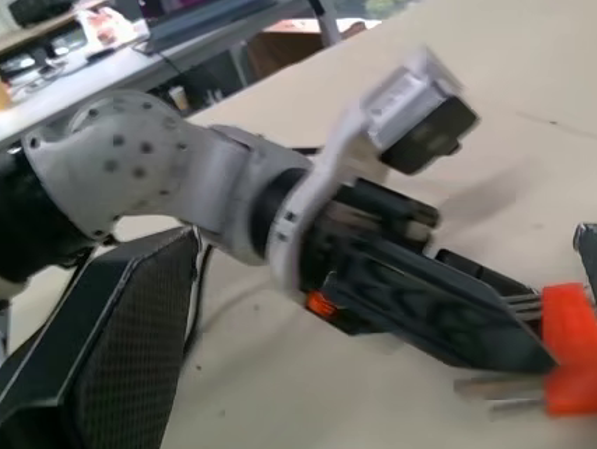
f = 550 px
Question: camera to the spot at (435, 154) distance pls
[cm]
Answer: 24.3 centimeters.

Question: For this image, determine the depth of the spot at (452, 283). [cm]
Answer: 20.0 centimeters.

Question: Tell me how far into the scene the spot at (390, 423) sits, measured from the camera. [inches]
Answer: 8.7 inches.

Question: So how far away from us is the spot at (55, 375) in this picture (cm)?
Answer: 6.2 centimeters.

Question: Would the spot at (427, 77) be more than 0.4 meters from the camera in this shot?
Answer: Nope.

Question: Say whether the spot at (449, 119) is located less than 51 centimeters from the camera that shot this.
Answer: Yep.

